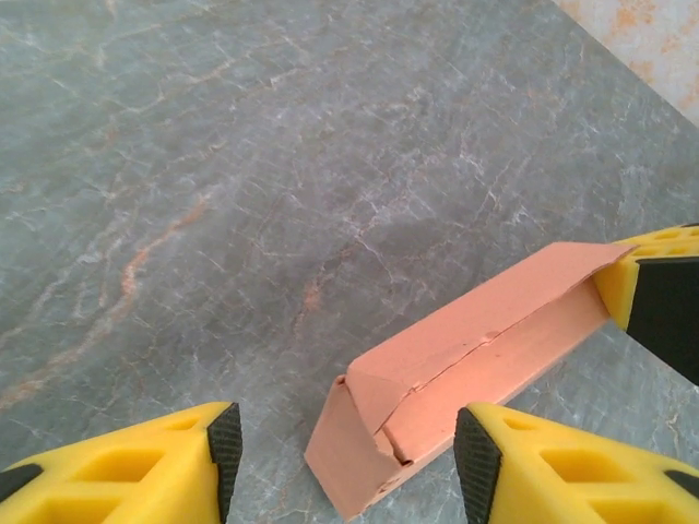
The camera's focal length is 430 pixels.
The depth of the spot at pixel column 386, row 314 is 11.6 inches.
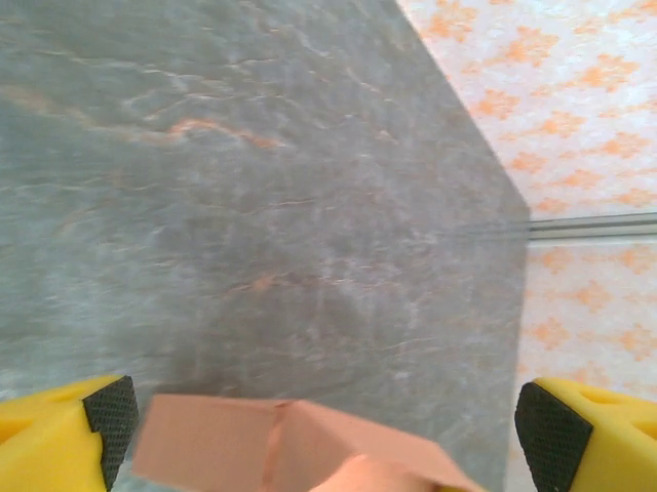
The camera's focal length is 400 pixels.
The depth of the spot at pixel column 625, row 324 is 25.4 inches.
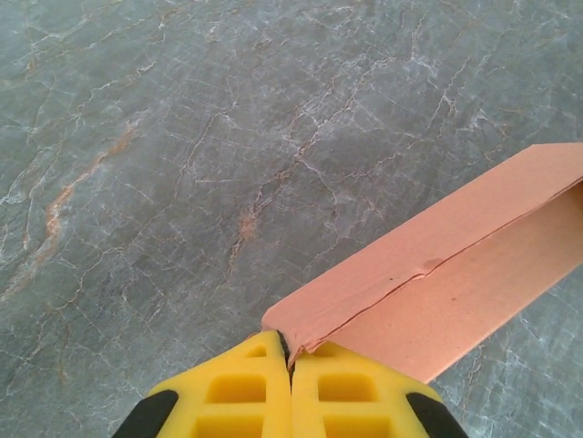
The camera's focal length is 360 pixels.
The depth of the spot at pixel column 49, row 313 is 7.5 inches.
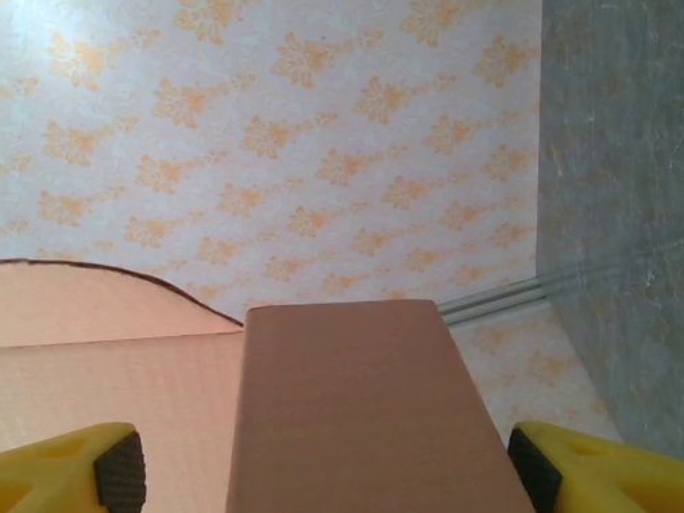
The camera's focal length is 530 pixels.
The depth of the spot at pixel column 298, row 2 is 17.5 inches.
